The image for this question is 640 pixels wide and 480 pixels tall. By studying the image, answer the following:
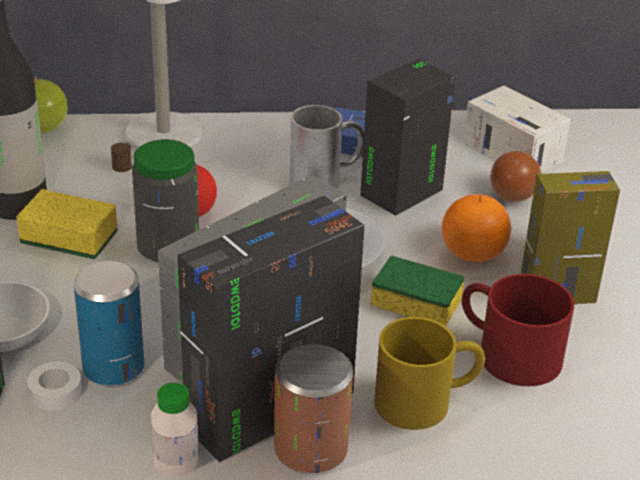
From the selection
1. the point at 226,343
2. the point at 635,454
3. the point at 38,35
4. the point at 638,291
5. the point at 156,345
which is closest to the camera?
the point at 226,343

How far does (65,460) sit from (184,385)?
0.149 meters

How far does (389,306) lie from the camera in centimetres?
139.7

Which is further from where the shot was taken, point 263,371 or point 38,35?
point 38,35

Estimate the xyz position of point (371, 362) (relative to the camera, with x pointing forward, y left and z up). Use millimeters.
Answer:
(1330, -56, -134)

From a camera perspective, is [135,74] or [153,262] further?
[135,74]

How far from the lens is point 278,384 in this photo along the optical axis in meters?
1.148

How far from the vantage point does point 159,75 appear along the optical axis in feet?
5.390

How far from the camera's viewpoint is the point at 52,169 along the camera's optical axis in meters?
1.625

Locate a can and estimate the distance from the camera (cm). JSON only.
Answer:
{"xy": [312, 408], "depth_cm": 113.7}

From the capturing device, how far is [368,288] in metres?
1.437

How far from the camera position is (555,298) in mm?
1329

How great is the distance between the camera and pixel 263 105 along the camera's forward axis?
82.53 inches

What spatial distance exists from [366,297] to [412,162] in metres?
0.208

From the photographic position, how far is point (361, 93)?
6.883 ft

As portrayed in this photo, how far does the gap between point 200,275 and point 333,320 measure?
0.173 m

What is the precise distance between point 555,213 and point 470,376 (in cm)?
21.3

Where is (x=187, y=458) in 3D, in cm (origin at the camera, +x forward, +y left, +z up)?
(117.5, 12.8, -21.1)
